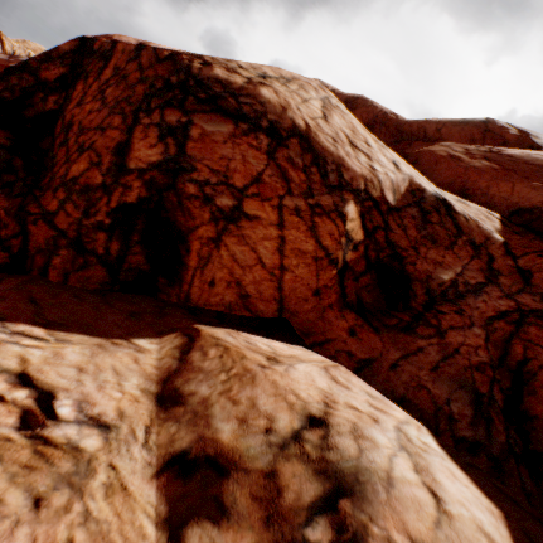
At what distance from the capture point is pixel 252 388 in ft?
18.6

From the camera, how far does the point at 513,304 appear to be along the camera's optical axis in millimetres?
9711

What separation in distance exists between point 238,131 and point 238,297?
140 inches

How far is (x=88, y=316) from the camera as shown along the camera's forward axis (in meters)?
7.02

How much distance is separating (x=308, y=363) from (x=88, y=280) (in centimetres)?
450

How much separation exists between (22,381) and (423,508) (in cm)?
494

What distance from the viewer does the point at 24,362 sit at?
5.52 metres

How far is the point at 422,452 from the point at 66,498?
416 centimetres

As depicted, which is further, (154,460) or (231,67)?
(231,67)

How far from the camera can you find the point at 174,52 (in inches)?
358

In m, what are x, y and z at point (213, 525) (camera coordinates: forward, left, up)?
(4.09, 0.55, -2.42)

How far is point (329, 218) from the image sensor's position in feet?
27.9

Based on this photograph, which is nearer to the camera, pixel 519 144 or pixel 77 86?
pixel 77 86

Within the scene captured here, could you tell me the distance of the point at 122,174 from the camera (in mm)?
8059

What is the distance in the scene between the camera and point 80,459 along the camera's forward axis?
4.48m

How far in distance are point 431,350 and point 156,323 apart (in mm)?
5830

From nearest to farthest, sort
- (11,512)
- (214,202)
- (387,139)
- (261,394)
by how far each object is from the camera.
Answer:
(11,512) → (261,394) → (214,202) → (387,139)

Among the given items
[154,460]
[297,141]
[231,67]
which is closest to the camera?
[154,460]

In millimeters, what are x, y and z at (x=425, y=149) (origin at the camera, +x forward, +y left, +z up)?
(17433, -6892, 5505)

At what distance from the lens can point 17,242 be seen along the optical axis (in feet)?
26.9

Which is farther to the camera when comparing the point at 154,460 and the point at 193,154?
the point at 193,154

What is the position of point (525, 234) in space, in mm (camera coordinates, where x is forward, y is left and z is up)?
(11379, -7392, 1085)

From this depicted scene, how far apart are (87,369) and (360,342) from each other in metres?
5.41
